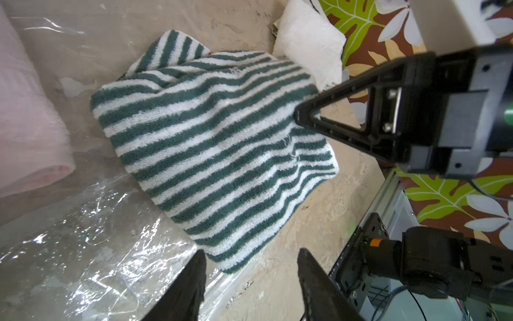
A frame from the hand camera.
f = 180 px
Relative move from jaws to the cloth near column 310, row 41 in m? -> Right 0.118 metres, up 0.121 metres, forward 0.377 metres.
to reach the striped towel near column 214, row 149 the gripper should move how much each direction in its frame
Measure in m. -> Left 0.037 metres, up 0.020 metres, forward 0.088 metres.
